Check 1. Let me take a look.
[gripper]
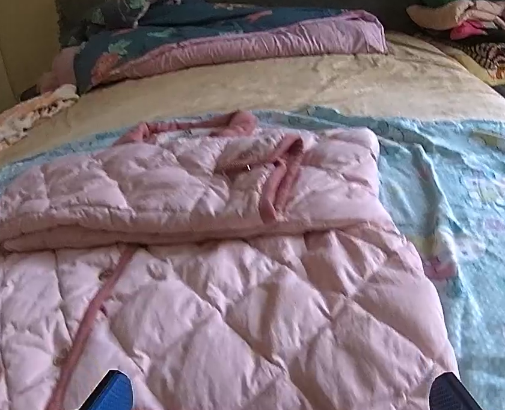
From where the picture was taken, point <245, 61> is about 122.3 centimeters away.
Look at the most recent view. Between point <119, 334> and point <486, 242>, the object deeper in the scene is point <486, 242>.
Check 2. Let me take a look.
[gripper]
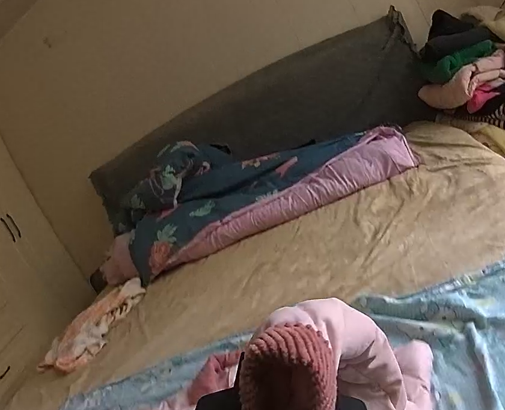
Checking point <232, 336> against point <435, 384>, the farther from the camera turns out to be point <232, 336>.
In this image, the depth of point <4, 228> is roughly 235.2 centimeters.
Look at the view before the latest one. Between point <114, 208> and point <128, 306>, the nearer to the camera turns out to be point <128, 306>.
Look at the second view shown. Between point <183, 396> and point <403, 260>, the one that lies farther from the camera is point <403, 260>.
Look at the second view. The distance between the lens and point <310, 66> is 194.1 centimeters.
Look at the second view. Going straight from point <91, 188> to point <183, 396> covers 234.7 centimeters.
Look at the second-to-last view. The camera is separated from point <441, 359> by 18.7 centimeters.
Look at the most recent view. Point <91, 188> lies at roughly 260.3 centimeters from the camera.
